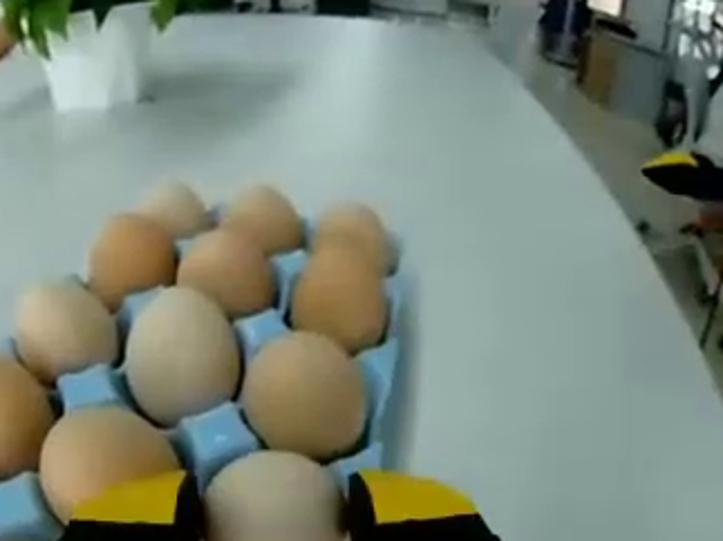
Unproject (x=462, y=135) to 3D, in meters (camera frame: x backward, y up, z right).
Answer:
(-0.501, 0.146, 0.115)

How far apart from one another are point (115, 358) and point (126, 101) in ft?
1.560

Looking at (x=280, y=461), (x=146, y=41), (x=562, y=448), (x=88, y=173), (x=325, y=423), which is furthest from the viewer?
(x=146, y=41)

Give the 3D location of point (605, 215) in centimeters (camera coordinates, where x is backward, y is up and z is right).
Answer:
(-38.6, 4.6, 22.3)

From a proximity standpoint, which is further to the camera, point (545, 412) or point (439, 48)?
point (439, 48)

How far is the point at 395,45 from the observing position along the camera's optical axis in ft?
3.269

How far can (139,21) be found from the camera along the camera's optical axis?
0.464 m

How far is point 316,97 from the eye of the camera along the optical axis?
1.855 feet

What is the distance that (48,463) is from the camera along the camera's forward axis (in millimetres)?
99

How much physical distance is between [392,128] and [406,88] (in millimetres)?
198

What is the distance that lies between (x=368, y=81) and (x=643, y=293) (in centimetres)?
50.5

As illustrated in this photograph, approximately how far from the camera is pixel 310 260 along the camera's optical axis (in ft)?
0.622

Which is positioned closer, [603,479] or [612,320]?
[603,479]

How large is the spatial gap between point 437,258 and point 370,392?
5.87 inches

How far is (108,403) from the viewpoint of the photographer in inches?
5.18

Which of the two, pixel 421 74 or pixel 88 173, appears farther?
pixel 421 74

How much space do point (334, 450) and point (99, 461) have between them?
69mm

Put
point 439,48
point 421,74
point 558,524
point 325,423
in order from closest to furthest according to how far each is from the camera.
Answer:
point 325,423
point 558,524
point 421,74
point 439,48

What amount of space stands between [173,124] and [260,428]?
410mm

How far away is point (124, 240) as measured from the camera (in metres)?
0.186

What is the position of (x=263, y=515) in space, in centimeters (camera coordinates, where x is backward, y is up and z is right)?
(-9.5, -5.6, -2.0)

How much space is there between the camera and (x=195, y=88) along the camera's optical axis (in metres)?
0.568

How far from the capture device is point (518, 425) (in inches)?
7.74
